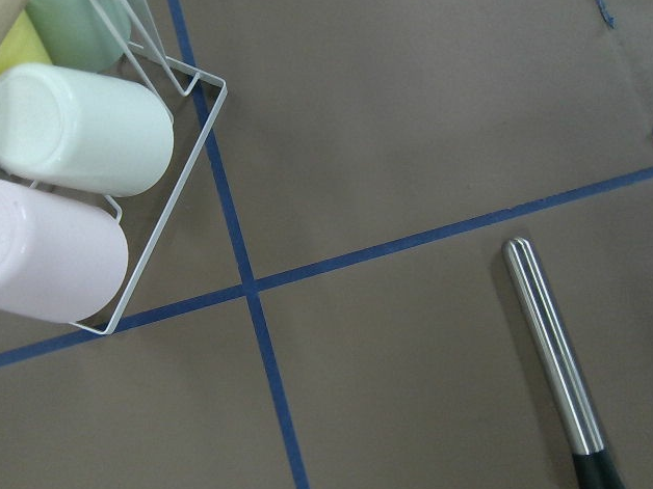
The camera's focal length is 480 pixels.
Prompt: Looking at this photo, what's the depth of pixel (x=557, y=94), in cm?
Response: about 45.1cm

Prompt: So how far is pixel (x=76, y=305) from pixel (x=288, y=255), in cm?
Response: about 16.9cm

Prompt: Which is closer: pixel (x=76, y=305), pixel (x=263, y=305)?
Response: pixel (x=76, y=305)

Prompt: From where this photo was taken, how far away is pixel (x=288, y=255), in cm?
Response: about 39.9cm

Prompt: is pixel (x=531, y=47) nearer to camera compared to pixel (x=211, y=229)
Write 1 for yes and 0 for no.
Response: 0

